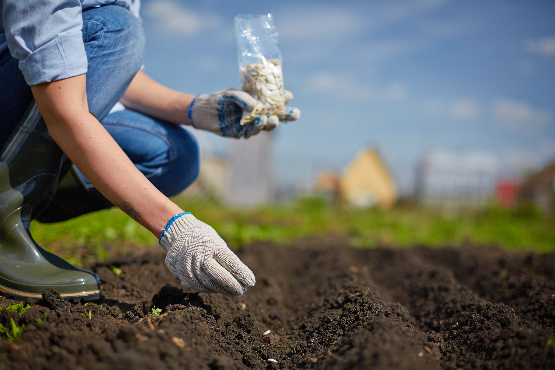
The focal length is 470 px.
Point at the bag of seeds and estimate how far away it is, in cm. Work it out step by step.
Position in the image: (261, 65)
Opposite edges: (253, 15), (270, 128)
Span in the image = sqrt((270 - 253)^2 + (128 - 15)^2) = 114 px
Real span ≈ 20.9 cm
Distance = focal length * real span / span in the image = 470 * 20.9 / 114 = 86.2 cm
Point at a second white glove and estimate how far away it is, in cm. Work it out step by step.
Position in the image: (203, 258)
Opposite edges: (165, 227), (245, 292)
Span in the image = sqrt((245 - 165)^2 + (292 - 227)^2) = 103 px
Real span ≈ 14.3 cm
Distance = focal length * real span / span in the image = 470 * 14.3 / 103 = 65.3 cm
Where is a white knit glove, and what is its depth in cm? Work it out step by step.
Position in the image: (232, 113)
Opposite edges: (189, 111), (297, 117)
Span in the image = sqrt((297 - 189)^2 + (117 - 111)^2) = 108 px
Real span ≈ 20.2 cm
Distance = focal length * real span / span in the image = 470 * 20.2 / 108 = 87.9 cm
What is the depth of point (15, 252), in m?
0.722
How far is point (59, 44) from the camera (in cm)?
64.7
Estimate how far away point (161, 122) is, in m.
0.938
